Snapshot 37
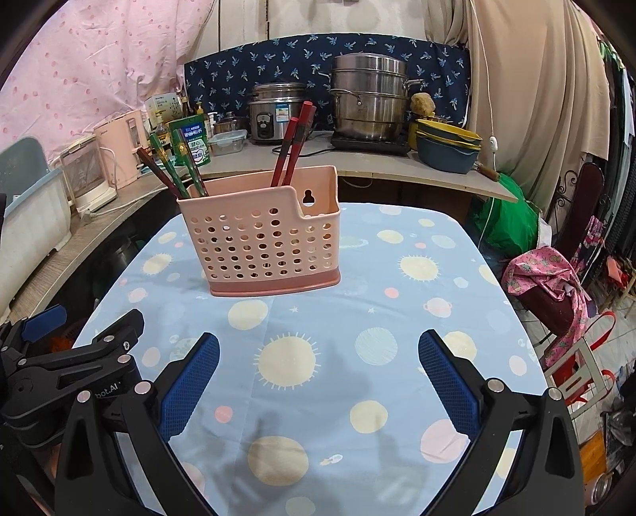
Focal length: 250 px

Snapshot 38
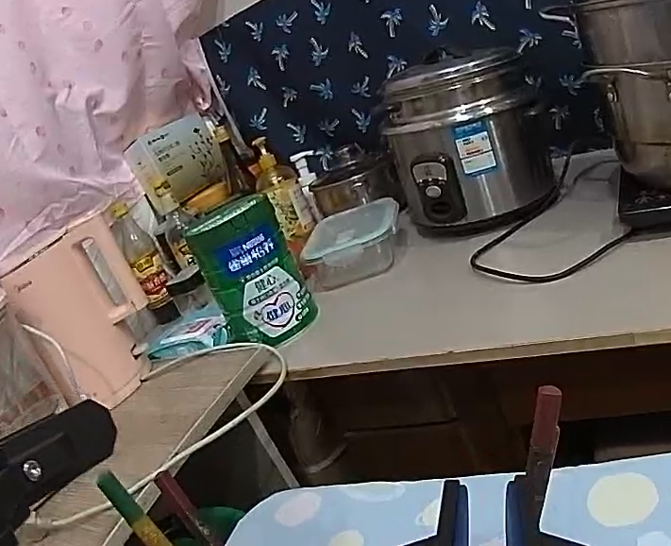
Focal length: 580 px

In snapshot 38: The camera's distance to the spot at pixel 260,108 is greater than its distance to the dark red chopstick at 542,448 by 1.117 m.
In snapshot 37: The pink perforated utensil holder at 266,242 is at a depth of 0.277 m.
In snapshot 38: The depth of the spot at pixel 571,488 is 0.401 m.
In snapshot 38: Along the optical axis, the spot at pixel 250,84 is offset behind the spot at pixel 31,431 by 1.130 m.
